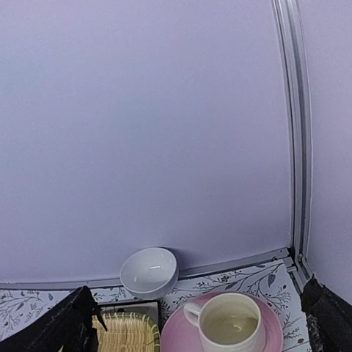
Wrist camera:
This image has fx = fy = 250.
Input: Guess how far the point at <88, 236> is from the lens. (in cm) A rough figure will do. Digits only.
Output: 50
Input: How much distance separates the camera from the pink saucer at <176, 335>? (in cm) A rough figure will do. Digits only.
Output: 36
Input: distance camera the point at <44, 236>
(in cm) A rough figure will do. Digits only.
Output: 51
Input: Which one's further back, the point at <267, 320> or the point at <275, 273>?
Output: point at <275, 273>
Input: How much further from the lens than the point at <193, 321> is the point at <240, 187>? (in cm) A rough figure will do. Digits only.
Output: 8
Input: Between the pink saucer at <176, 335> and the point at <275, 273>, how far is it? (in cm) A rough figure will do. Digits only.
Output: 22
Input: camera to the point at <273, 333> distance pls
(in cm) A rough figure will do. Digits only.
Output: 32
